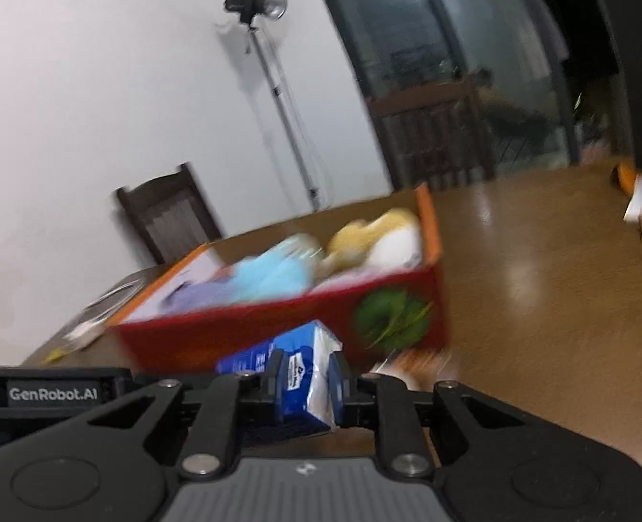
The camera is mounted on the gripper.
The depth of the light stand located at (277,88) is 1.72 m.
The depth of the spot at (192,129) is 1.35 m.
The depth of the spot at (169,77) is 1.24 m.
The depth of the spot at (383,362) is 0.26 m.
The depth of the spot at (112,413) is 0.07 m.
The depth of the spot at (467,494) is 0.04 m.
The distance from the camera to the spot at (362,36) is 1.73 m.
